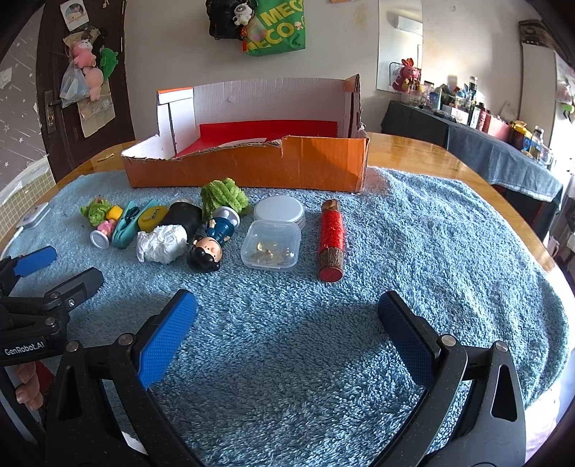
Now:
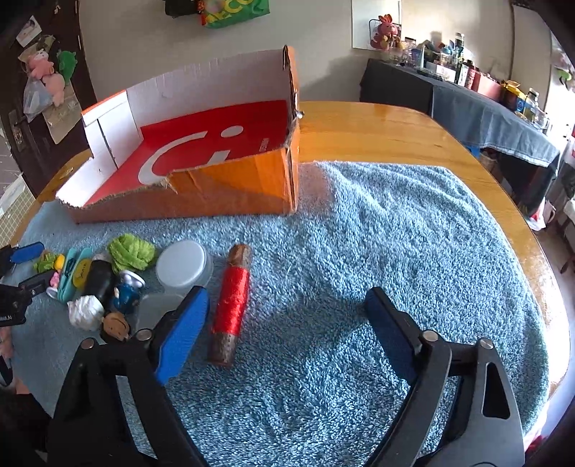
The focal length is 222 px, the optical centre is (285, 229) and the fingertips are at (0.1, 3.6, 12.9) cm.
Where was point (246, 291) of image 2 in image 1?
[343, 227]
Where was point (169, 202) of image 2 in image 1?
[254, 174]
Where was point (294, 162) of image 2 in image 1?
[368, 154]
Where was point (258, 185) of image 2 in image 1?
[345, 163]
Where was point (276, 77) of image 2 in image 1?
[334, 100]
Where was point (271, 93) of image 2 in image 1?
[325, 114]
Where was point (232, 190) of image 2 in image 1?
[324, 164]
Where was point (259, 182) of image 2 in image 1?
[346, 160]
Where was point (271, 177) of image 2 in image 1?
[355, 159]
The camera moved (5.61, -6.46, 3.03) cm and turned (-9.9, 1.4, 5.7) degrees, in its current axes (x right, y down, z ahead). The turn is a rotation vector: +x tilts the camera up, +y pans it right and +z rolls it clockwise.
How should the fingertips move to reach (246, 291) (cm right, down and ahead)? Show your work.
Match in image 1: (343, 227)
Lens distortion: small
With the camera's turn undone = (343, 227) rotated by (9.9, -1.4, -5.7) degrees = (336, 183)
Parallax in y = 183 − 291 = -108 px
Pixels from centre = 183 − 229 = -46 px
Depth = (focal length × move down − pixels from centre × move ahead) / parallax = (222 × (-6.46) − (-46) × 3.03) / (-108) = (-1434.12 − (-139.38)) / (-108) = -1294.74 / (-108) = 12.0 cm
Right of the camera = (x − centre x) × depth / focal length = (246 − 285) × 12.0 / 222 = -2.1 cm
Down from the camera = (y − centre y) × depth / focal length = (291 − 229) × 12.0 / 222 = 3.4 cm
Offset = (right, down, depth) − fingertips = (-2.1, 3.4, 12.0) − (0.1, 3.6, 12.9) = (-2.2, -0.2, -0.9) cm
Would the fingertips close on that exact spot? maybe
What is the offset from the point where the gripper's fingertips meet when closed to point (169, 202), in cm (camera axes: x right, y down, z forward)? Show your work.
Match in image 1: (254, 174)
Lens distortion: too large to triangulate
Estimated depth ≈ 14.7 cm
Right of the camera ≈ -8.5 cm
Down from the camera ≈ -2.0 cm
Offset = (right, down, depth) − fingertips = (-8.5, -2.0, 14.7) − (0.1, 3.6, 12.9) = (-8.6, -5.6, 1.8) cm
Would the fingertips close on that exact spot? no
